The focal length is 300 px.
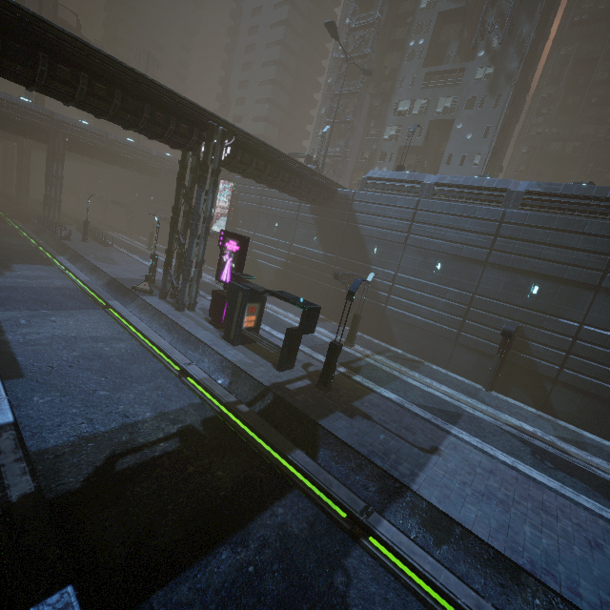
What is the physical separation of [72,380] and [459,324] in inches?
906

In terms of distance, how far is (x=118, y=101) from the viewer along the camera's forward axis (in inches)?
560

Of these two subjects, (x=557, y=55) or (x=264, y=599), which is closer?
(x=264, y=599)

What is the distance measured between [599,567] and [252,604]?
975 cm

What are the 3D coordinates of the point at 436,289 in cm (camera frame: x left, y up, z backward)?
(-996, 119, -2317)

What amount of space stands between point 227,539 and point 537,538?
9.08 metres

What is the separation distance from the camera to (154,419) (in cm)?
1157

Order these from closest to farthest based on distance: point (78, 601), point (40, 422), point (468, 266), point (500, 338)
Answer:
point (78, 601)
point (40, 422)
point (500, 338)
point (468, 266)

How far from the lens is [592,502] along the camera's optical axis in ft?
37.8

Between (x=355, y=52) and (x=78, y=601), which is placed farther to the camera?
(x=355, y=52)

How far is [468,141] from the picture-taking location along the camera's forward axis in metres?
34.4

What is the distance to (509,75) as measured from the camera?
31938 mm

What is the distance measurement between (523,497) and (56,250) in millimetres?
42140

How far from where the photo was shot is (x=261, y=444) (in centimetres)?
1141

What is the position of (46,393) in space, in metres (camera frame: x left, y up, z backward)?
(9.76, -3.32, -11.50)

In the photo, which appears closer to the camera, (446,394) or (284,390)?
(284,390)

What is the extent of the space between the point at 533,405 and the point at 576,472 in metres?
7.05

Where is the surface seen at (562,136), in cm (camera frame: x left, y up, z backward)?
(-4081, 2663, -4828)

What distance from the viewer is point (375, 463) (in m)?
10.6

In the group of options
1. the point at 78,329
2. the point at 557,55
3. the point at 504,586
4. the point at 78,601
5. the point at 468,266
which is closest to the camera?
the point at 78,601

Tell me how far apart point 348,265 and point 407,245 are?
5525 millimetres

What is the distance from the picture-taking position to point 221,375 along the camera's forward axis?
50.0 feet

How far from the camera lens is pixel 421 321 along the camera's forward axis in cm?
2386
